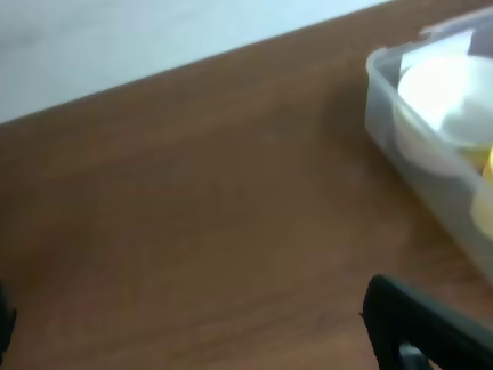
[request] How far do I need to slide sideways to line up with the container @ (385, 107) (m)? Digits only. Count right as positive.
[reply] 0.191
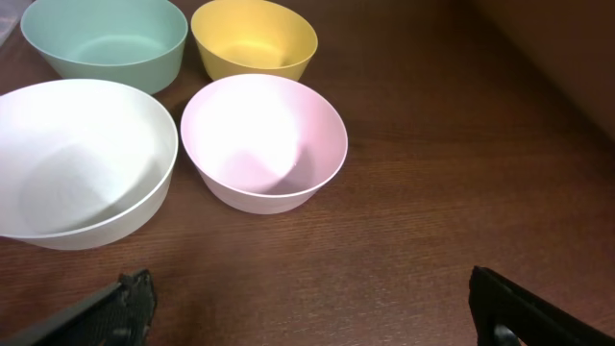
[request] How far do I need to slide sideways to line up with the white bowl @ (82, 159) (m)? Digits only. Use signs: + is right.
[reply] -0.169
